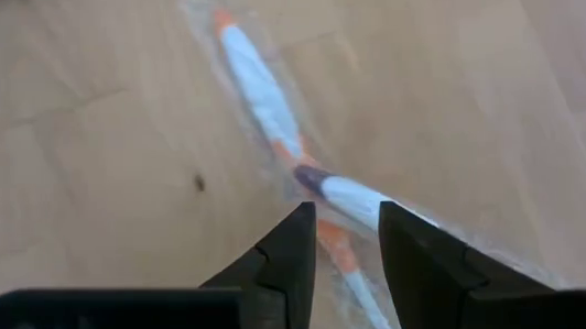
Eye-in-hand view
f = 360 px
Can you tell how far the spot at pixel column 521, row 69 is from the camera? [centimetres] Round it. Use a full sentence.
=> In camera coordinates, the spot at pixel column 521, row 69 has a depth of 16 centimeters.
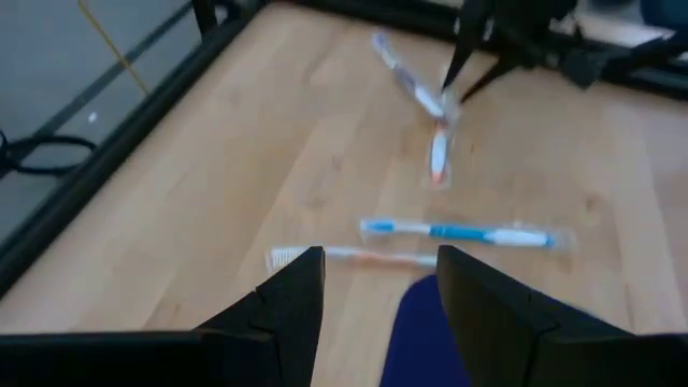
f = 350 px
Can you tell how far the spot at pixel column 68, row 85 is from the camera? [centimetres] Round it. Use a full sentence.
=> In camera coordinates, the spot at pixel column 68, row 85 has a depth of 160 centimeters.
